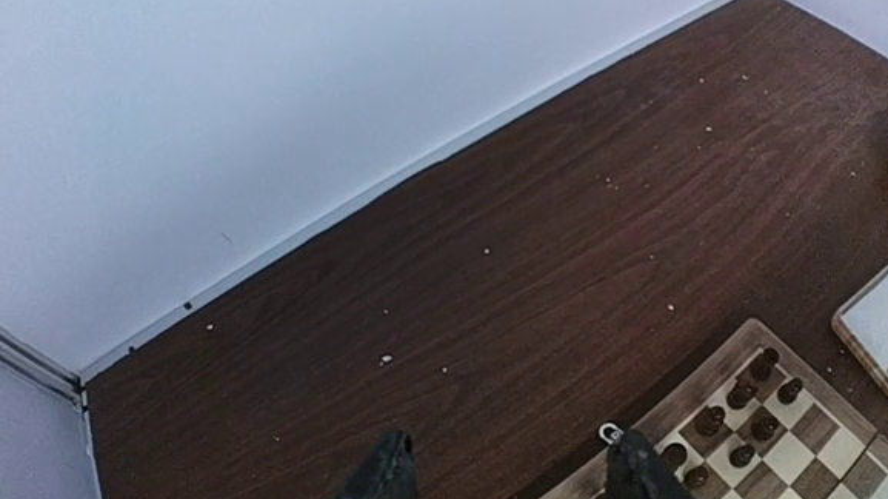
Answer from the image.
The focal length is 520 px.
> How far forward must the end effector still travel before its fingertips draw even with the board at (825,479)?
11.0 centimetres
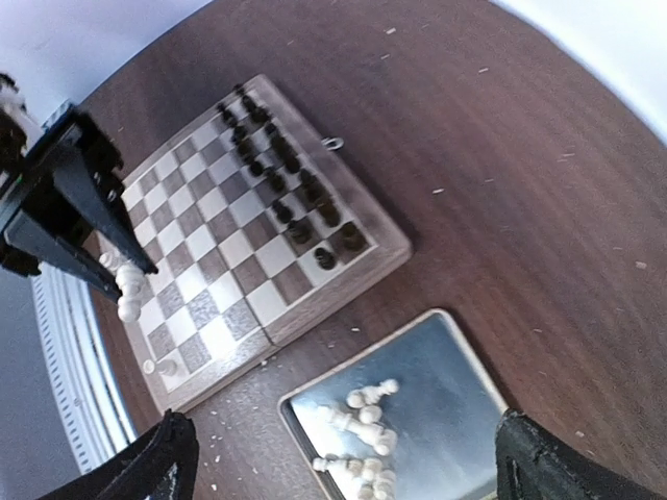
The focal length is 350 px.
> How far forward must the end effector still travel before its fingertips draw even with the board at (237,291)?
20.6 centimetres
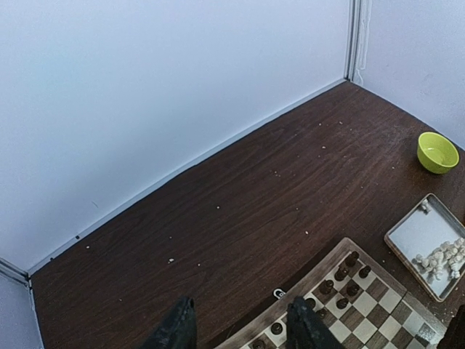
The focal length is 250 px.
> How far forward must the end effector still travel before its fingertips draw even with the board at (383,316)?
11.5 centimetres
